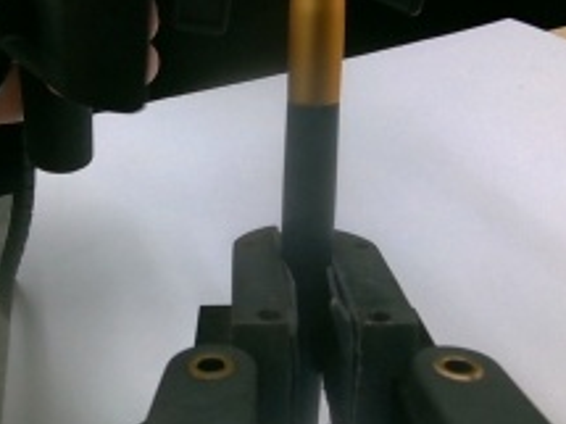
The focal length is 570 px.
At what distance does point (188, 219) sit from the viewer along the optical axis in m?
0.378

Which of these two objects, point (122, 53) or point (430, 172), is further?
point (430, 172)

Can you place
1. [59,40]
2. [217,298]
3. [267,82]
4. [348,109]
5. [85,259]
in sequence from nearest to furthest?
1. [59,40]
2. [217,298]
3. [85,259]
4. [348,109]
5. [267,82]

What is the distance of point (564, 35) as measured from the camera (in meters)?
0.614

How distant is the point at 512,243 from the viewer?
0.329 m

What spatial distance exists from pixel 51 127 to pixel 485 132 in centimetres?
31.9

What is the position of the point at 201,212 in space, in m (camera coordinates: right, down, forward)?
(-0.055, 0.000, 0.384)

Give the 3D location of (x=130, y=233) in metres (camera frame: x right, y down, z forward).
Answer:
(-0.101, 0.014, 0.372)

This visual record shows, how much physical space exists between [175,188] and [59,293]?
118mm

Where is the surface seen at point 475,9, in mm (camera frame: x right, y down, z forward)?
(318, -336, 984)

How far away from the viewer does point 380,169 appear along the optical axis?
15.89 inches

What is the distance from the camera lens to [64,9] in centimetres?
8.0

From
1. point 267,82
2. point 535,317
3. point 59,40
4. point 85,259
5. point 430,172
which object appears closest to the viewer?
point 59,40

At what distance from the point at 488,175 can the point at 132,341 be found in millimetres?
250

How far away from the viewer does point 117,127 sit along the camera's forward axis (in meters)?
0.504

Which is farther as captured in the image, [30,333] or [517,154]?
[517,154]

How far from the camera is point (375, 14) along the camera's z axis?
90.6 centimetres

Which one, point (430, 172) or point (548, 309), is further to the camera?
point (430, 172)

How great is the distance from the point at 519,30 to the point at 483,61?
86mm

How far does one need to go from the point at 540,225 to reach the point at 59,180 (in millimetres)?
341

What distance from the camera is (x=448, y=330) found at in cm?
28.1

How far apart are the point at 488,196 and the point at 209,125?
233 millimetres

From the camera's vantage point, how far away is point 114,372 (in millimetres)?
278
